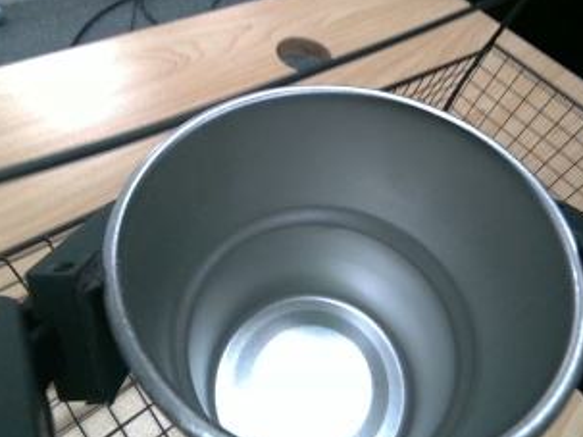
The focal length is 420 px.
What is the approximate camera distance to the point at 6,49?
1197mm

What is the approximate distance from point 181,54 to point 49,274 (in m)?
0.300

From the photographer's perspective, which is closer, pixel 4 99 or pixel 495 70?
pixel 4 99

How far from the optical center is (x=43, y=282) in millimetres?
67

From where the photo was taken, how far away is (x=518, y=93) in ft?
1.255

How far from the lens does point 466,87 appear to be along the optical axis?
14.57 inches

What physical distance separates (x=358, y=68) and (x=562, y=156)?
18.8cm

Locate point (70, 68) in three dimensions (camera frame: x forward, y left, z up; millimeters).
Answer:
(300, 156, 106)

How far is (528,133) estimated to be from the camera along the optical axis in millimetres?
351

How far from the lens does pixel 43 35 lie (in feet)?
4.108

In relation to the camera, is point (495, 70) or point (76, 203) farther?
point (495, 70)

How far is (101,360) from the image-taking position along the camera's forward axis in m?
0.072

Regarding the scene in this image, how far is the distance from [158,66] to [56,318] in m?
0.287

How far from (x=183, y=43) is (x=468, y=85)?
250mm

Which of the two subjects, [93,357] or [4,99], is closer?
[93,357]

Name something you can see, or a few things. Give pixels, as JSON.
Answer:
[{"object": "steel cup", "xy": [343, 278]}]

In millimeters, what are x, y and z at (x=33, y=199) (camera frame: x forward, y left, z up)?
(239, 145, 11)

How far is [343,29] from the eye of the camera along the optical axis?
0.391 m
